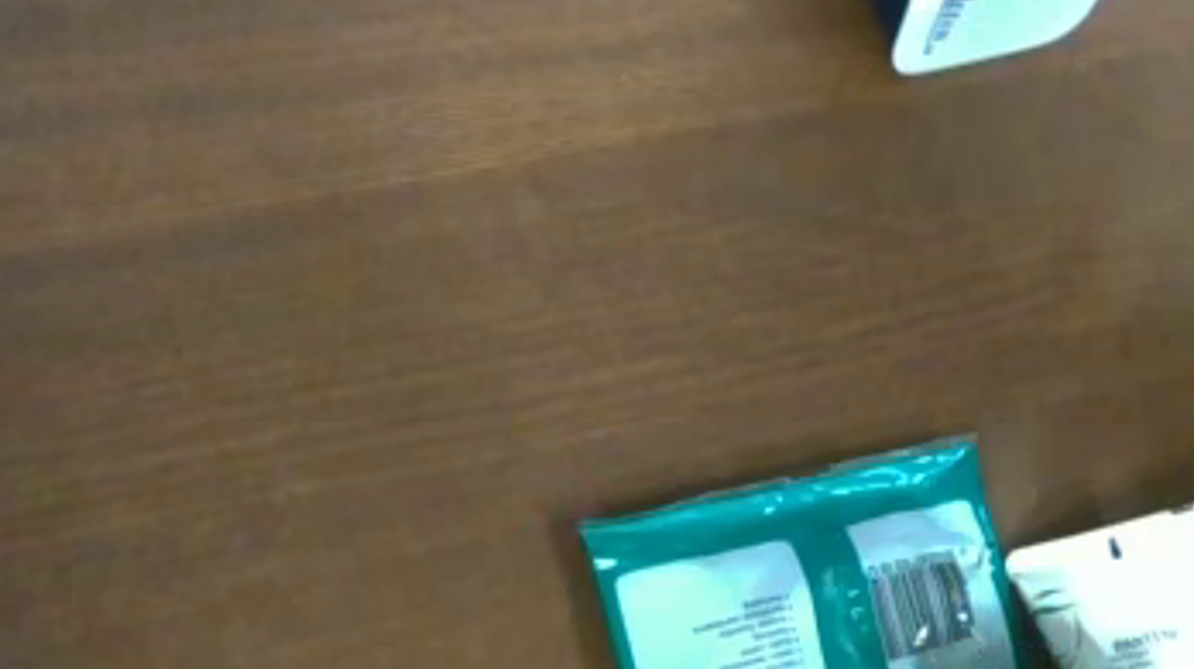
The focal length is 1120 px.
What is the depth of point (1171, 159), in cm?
45.9
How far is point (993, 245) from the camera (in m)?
0.433
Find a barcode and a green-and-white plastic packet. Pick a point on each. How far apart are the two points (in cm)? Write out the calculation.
Barcode: pixel (924, 615), depth ≈ 37.4 cm
Green-and-white plastic packet: pixel (1130, 591), depth ≈ 37.5 cm
Offset in the image plane ≈ 7.0 cm
Depth offset = 37.5 - 37.4 = 0.1 cm
Distance = sqrt(offset in the image plane^2 + depth offset^2) = sqrt(7.0^2 + 0.1^2) = 7.0 cm
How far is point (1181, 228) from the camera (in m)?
0.451
